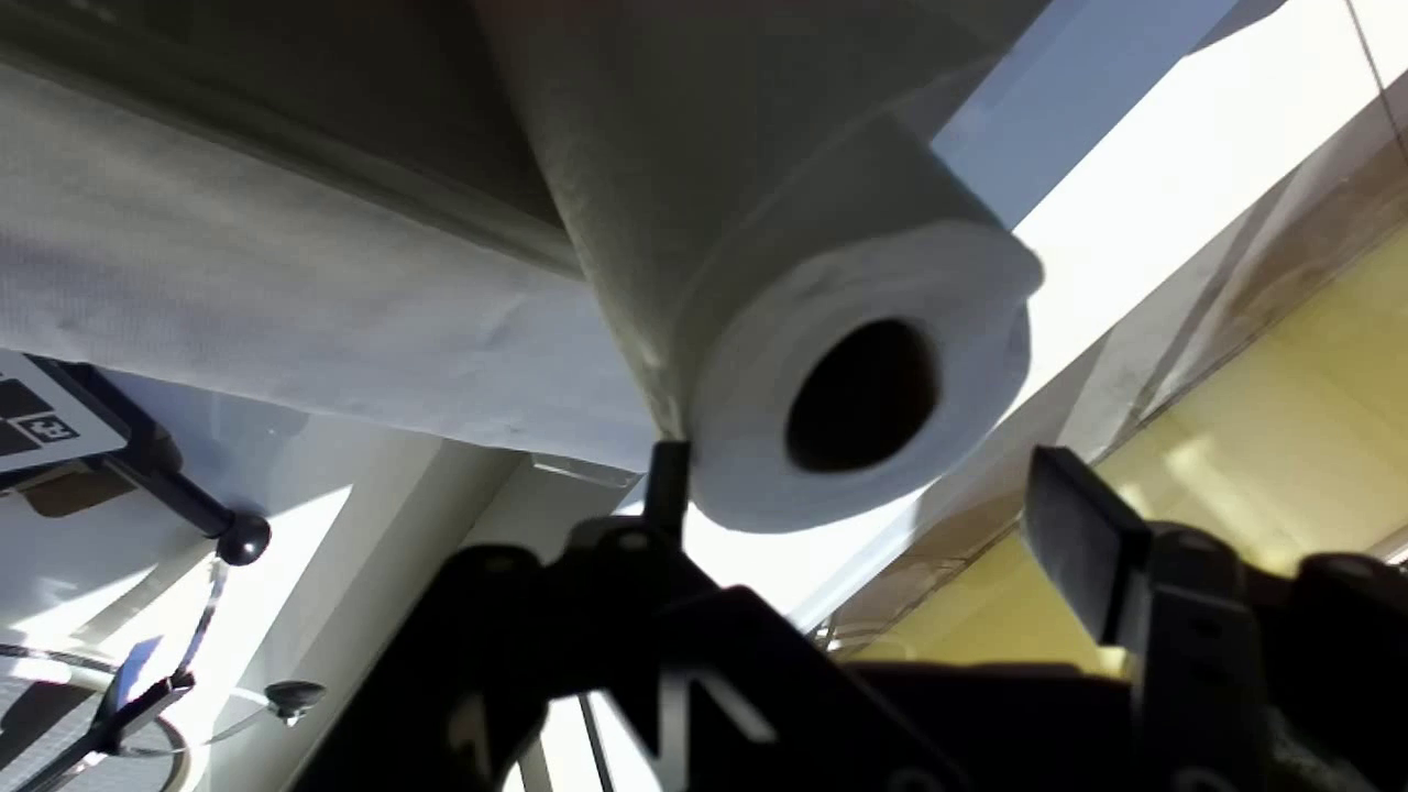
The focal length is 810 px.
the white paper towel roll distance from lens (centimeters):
15
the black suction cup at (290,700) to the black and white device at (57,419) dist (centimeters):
24
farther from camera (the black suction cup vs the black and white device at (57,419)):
black suction cup
